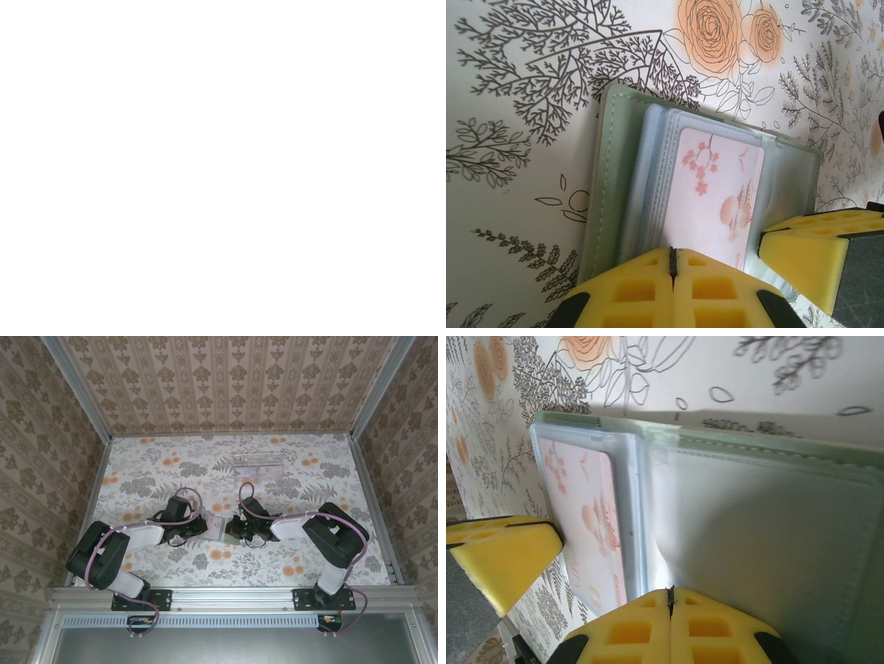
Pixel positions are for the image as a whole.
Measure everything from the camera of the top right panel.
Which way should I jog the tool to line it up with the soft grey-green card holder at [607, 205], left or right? Left, I think.
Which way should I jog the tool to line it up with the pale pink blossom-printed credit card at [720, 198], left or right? Right, I think.
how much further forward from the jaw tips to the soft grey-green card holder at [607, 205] Roughly 0.6 centimeters.
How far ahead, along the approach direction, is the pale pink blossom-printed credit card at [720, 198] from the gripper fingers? Estimated 2.6 centimeters.
